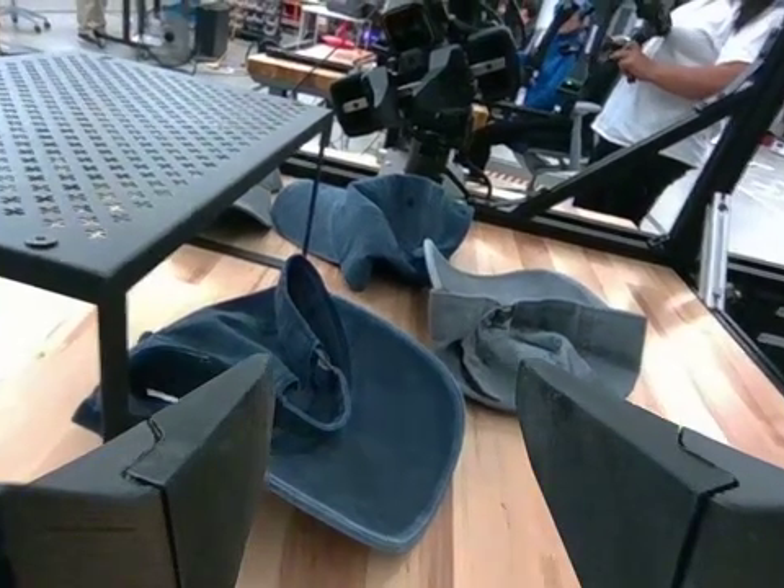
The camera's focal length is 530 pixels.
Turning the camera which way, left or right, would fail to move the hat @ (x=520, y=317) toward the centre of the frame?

left

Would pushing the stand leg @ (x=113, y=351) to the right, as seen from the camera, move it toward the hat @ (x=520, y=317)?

yes

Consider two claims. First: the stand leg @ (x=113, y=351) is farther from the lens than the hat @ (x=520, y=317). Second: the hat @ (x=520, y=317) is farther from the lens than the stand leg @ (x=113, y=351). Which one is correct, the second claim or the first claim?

the second claim

